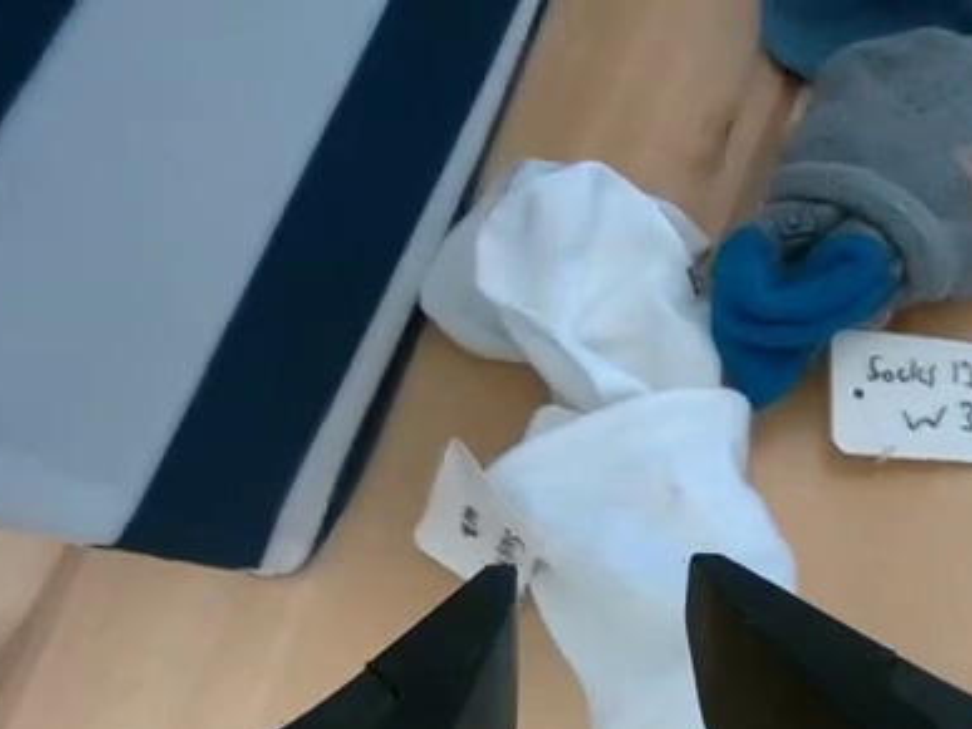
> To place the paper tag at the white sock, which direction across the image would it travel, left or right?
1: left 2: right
1: left
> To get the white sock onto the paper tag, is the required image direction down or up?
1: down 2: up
2: up
